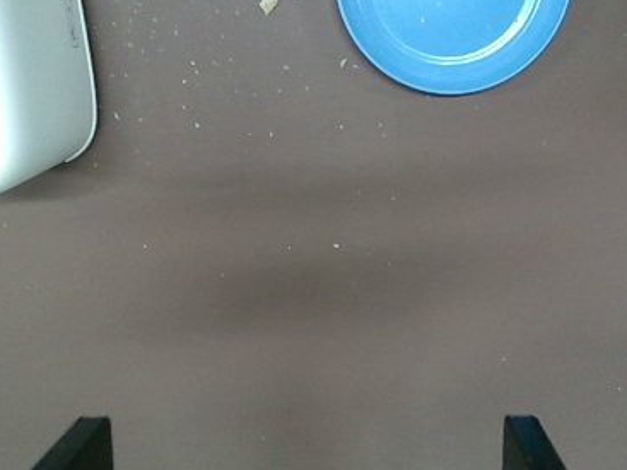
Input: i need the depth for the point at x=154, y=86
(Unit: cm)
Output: 57.5 centimeters
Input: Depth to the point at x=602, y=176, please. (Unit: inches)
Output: 23.5 inches
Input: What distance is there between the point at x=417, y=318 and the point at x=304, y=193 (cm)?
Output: 16.5 centimeters
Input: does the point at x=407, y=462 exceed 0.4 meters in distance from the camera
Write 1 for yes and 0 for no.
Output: 1
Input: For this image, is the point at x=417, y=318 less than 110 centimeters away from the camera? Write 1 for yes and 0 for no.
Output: 1
